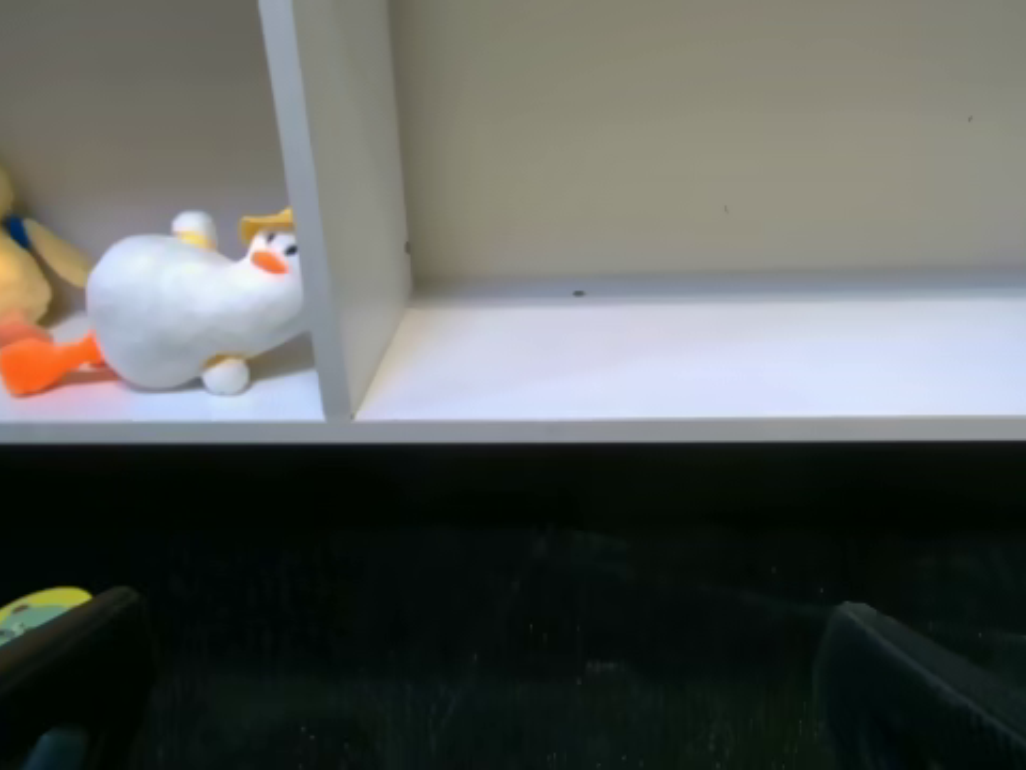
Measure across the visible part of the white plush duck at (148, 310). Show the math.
Physical size: about 8.0 cm
Endpoints: (147, 237), (150, 388)
Size in the image = sqrt((150 - 147)^2 + (388 - 237)^2) = 151 px
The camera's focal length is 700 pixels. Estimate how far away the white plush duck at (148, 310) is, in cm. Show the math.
Depth = focal length * physical size / size in the image = 700 * 8.0 / 151 = 37.1 cm
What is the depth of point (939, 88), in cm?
43.2
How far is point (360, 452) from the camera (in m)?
0.397
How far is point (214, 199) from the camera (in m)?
0.469
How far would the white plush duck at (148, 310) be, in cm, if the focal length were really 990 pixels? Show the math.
Depth = focal length * physical size / size in the image = 990 * 8.0 / 151 = 52.5 cm
